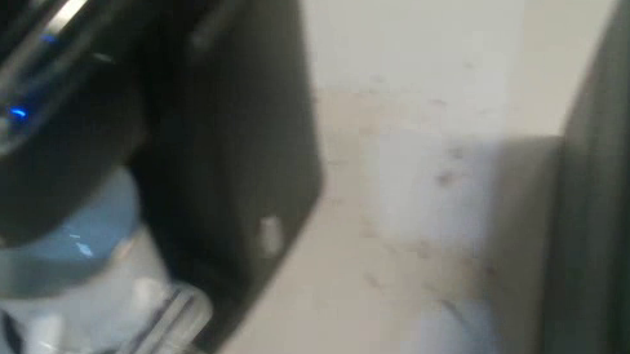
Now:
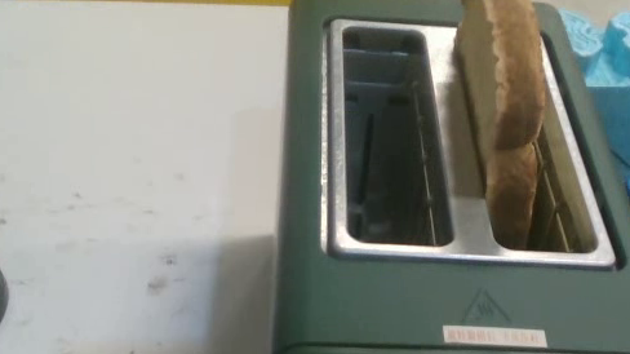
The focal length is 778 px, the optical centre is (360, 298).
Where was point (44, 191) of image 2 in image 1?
[349, 71]
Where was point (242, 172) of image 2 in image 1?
[526, 65]
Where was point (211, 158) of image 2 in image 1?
[498, 46]
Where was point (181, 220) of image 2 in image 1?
[468, 113]
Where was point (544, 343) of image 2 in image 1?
out of view
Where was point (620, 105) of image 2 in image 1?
out of view
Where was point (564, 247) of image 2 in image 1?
out of view
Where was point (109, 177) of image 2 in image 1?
[405, 60]
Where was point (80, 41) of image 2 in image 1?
out of view
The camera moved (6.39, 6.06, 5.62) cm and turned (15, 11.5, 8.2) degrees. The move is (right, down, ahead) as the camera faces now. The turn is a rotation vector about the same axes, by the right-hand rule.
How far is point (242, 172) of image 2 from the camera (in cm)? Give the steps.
Match in image 1: (526, 65)
Lens distortion: small
With the camera's turn undone = (526, 65) rotated by (-15, -11.5, -8.2) degrees = (345, 269)
Parallax in x = 345 - 242 = 103 px
Pixels from centre = 345 - 360 = -15 px
Depth = (focal length * move right - pixels from centre * move ahead) / parallax = (778 * 6.39 - (-15) * 5.62) / 103 = (4971.42 - (-84.3)) / 103 = 5055.72 / 103 = 49.1 cm
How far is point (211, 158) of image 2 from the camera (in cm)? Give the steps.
Match in image 1: (498, 46)
Lens distortion: small
With the camera's turn undone = (498, 46) rotated by (-15, -11.5, -8.2) degrees = (316, 254)
Parallax in x = 316 - 211 = 105 px
Pixels from centre = 316 - 360 = -44 px
Depth = (focal length * move right - pixels from centre * move ahead) / parallax = (778 * 6.39 - (-44) * 5.62) / 105 = (4971.42 - (-247.28)) / 105 = 5218.7 / 105 = 49.7 cm
